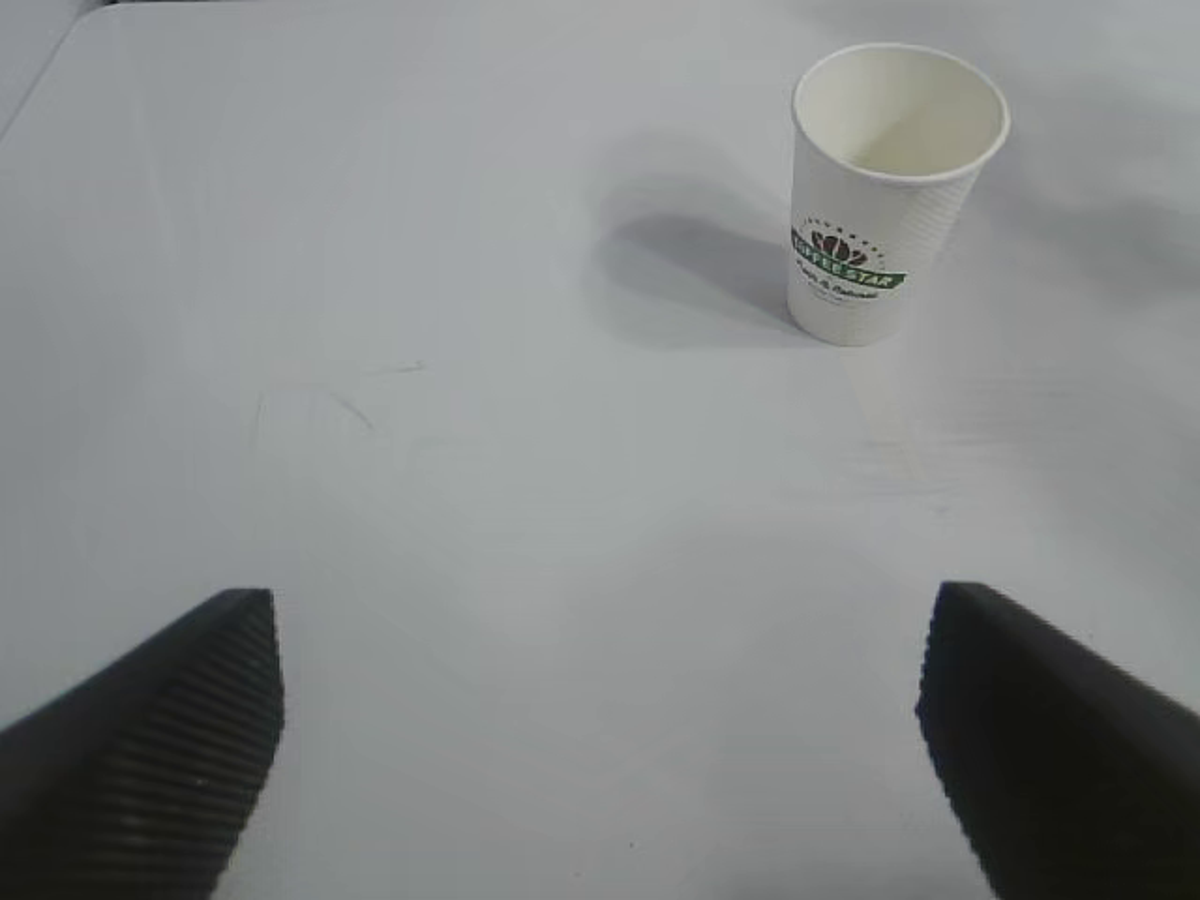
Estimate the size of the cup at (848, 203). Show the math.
Actual size ≈ 13.1 cm
Edge pixels: (789, 308), (935, 50)
Size in the image = √((935 − 789)² + (308 − 50)²) = 296 px
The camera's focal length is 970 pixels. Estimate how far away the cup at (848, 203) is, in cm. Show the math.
Depth = focal length × actual size ÷ size in the image = 970 × 13.1 ÷ 296 = 42.9 cm
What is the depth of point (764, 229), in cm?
53.0
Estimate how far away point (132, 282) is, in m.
0.518
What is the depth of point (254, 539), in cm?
42.8
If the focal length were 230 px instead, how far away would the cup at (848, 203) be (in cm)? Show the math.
Depth = focal length × actual size ÷ size in the image = 230 × 13.1 ÷ 296 = 10.2 cm
